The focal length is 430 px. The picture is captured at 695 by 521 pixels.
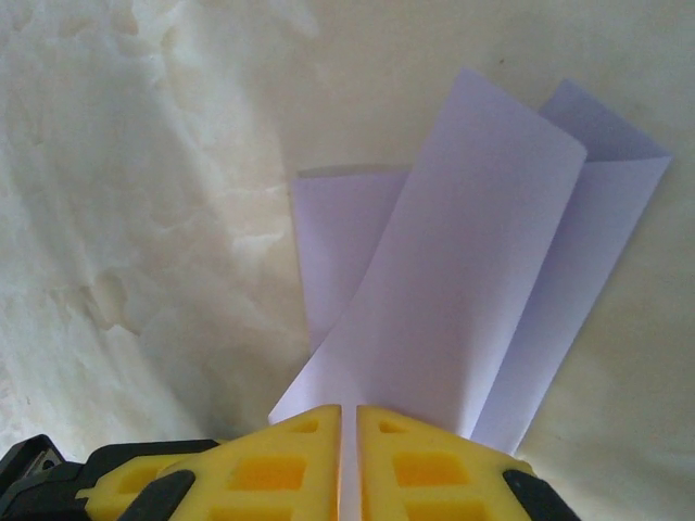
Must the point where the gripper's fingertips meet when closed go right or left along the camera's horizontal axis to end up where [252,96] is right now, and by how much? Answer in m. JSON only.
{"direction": "left", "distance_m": 0.025}

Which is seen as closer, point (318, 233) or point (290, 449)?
point (290, 449)

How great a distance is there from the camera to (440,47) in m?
0.082

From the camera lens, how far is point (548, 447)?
0.088 metres

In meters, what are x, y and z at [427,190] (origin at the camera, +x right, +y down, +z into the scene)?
(0.016, -0.015, 0.086)

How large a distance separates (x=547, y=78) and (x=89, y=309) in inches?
7.92

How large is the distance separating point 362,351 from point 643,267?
5.9 centimetres

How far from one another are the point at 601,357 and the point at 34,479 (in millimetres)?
155

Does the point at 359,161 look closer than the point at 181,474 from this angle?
No

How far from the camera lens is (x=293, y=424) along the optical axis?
0.080 meters

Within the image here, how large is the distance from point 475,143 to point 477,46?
18 mm

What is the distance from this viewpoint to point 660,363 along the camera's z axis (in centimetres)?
7.3

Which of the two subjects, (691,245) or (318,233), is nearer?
(691,245)

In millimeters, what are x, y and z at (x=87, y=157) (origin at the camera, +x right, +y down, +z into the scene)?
(-101, -42, 165)

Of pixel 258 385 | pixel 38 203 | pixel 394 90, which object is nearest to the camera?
pixel 394 90

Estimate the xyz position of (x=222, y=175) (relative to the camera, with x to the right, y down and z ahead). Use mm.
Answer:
(-37, -26, 124)

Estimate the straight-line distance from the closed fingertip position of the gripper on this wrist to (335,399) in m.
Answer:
0.018

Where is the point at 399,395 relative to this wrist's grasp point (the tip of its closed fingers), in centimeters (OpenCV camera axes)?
(1.1, -0.6, 0.2)

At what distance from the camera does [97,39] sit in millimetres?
144

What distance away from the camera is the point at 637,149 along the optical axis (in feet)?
0.224

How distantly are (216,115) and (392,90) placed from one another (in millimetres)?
56

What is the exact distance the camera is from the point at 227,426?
0.498ft

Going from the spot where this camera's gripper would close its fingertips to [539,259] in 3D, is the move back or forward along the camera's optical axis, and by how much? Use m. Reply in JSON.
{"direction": "back", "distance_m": 0.018}

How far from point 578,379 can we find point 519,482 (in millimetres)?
30

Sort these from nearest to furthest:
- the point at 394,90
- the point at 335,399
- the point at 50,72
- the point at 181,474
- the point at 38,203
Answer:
the point at 181,474 < the point at 394,90 < the point at 335,399 < the point at 50,72 < the point at 38,203

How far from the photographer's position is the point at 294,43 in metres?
0.100

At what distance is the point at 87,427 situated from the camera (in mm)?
227
